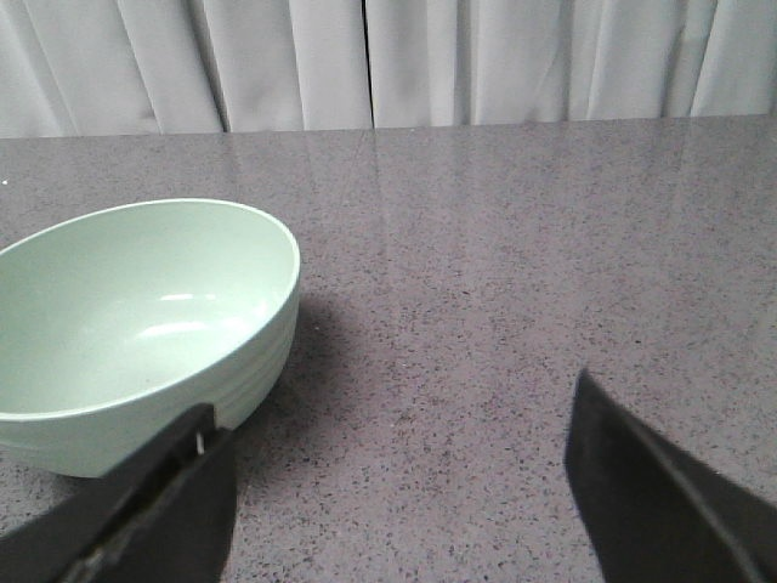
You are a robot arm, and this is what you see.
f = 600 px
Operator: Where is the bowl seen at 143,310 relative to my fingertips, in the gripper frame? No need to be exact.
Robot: Left: 18 cm / down: 10 cm / forward: 29 cm.
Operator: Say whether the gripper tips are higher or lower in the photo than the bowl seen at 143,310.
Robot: Lower.
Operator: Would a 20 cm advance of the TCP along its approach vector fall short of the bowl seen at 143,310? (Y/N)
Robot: Y.
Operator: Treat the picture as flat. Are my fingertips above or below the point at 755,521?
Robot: Above.
